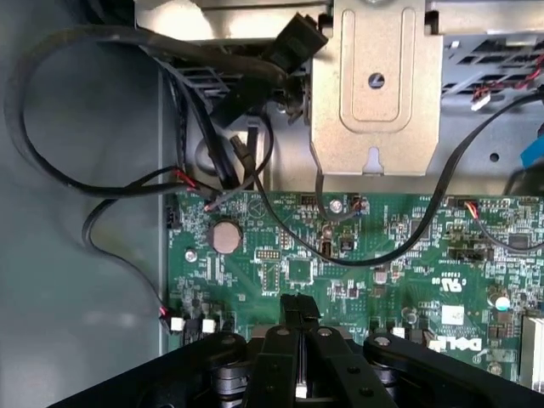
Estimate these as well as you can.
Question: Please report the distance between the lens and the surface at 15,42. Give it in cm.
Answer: The estimated depth of the surface at 15,42 from the camera is 10.6 cm.

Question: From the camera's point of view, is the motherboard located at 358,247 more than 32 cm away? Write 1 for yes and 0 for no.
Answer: 0

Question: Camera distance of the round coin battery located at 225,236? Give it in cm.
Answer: The round coin battery located at 225,236 is at a depth of 21.7 cm.

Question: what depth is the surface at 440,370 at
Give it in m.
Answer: Measured from the camera, the surface at 440,370 is 0.085 m away.

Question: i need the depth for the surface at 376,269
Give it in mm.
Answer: Relative to the camera, the surface at 376,269 sits at a depth of 212 mm.

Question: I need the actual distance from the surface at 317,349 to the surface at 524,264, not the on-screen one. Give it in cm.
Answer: The distance separating the surface at 317,349 and the surface at 524,264 is roughly 17.5 cm.

